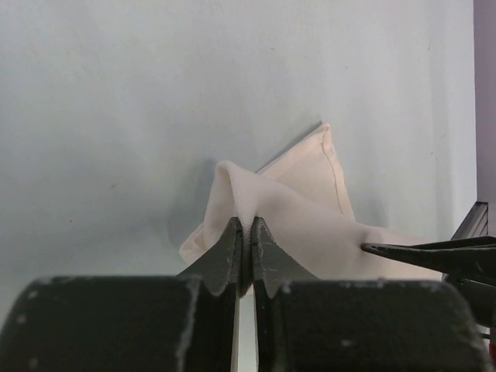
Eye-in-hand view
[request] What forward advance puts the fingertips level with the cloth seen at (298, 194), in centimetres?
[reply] 4.6
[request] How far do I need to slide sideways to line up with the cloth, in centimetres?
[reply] 3.4 to the right
